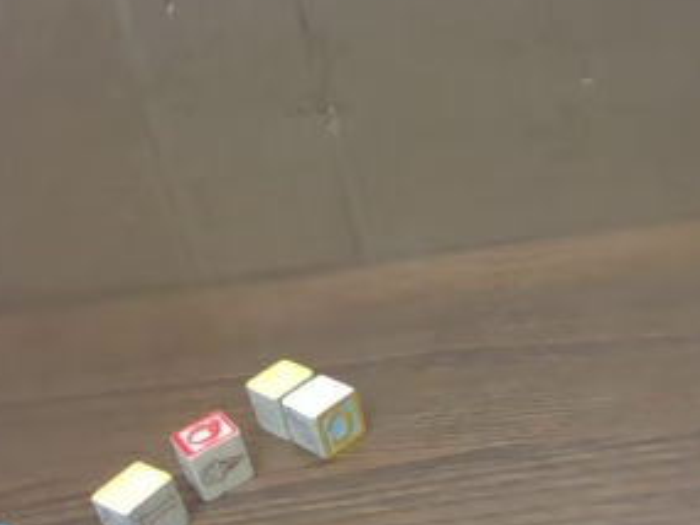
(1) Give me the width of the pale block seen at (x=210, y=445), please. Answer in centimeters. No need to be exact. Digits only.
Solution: 3
